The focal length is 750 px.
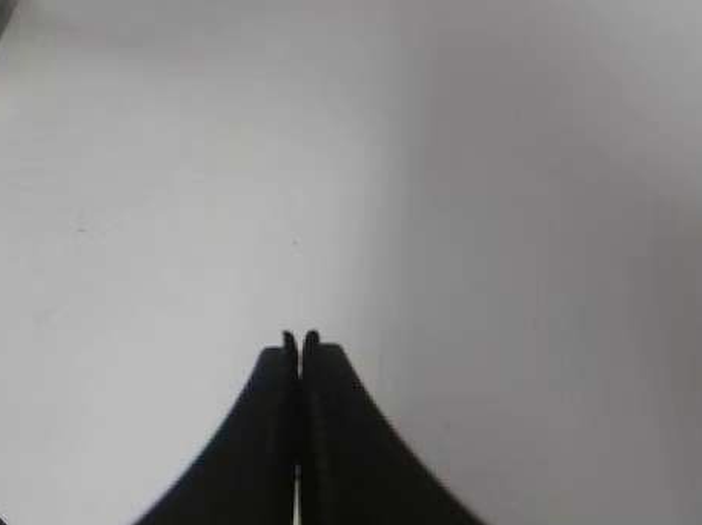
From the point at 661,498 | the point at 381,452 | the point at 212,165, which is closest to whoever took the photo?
the point at 381,452

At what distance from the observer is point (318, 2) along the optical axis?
50.8 cm

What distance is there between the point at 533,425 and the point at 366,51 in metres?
0.259

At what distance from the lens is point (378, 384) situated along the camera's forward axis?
35.6cm

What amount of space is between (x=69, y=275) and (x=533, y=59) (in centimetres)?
31.0

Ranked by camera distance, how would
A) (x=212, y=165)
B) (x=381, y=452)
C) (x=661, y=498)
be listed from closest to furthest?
(x=381, y=452) < (x=661, y=498) < (x=212, y=165)

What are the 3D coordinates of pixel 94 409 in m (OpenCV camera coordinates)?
(-0.118, 0.067, 0.343)

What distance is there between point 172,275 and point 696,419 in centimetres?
25.7

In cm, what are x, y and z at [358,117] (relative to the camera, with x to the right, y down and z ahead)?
(0.5, -8.7, 45.0)

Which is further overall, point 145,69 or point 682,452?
point 145,69

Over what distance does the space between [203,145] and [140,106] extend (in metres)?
0.051

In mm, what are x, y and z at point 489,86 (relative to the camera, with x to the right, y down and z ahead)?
(85, -108, 468)

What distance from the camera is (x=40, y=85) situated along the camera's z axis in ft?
1.494

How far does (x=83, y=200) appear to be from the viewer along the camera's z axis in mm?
409

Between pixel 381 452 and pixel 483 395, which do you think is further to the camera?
pixel 483 395

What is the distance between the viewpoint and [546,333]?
37.5 centimetres

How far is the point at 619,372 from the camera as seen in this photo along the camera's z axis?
0.365 m

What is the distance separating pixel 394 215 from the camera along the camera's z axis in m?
0.411

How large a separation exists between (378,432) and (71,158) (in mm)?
379

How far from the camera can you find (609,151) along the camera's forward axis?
0.442m

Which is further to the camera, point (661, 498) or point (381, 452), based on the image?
point (661, 498)

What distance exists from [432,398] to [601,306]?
10.1 cm

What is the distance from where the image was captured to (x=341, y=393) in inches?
3.97
